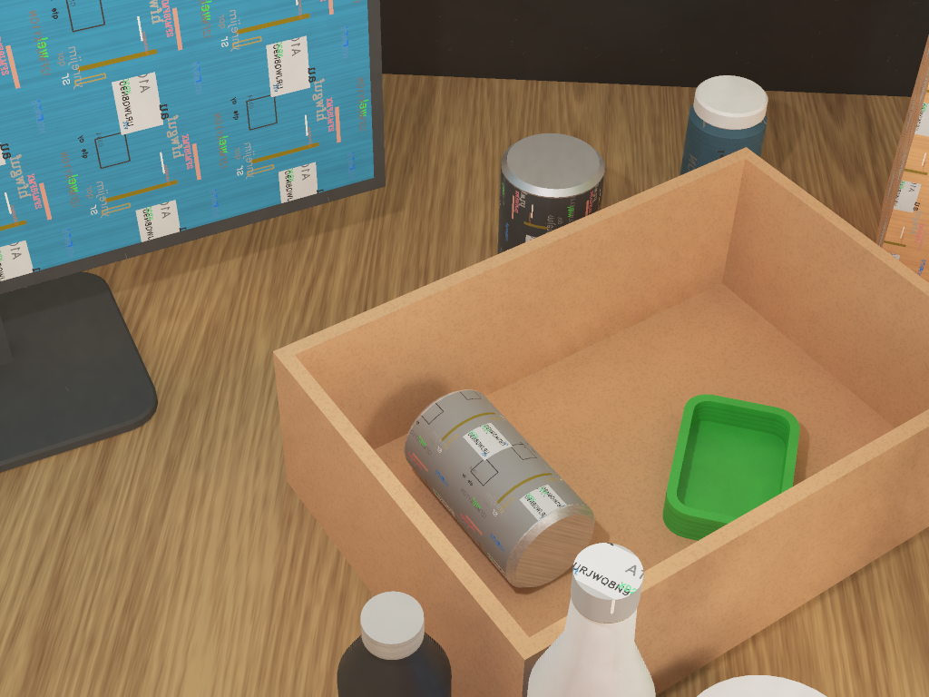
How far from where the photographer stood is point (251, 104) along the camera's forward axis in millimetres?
940

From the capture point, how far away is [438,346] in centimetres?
93.1

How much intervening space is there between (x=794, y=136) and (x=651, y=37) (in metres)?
0.151

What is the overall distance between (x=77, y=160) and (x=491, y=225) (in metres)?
0.351

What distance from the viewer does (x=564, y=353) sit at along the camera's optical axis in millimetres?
1020

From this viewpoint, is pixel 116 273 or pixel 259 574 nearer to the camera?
pixel 259 574

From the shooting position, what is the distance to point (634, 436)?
970 mm

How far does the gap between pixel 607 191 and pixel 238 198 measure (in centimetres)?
33.0

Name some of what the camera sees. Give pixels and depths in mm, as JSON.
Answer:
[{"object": "tray", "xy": [728, 463], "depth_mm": 950}]

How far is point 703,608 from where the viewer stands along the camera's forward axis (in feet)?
2.601

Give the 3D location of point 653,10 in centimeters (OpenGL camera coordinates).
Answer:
(16.3, 29.1, -122.6)

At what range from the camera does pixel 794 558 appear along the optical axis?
0.825m

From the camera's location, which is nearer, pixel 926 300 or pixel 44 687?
pixel 44 687

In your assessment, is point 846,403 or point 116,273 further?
point 116,273

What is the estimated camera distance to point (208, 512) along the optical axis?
0.922 m

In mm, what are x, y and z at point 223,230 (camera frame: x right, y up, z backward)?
(-168, 83, -998)

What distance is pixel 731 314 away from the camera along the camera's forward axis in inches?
41.71

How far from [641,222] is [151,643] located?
0.425 m
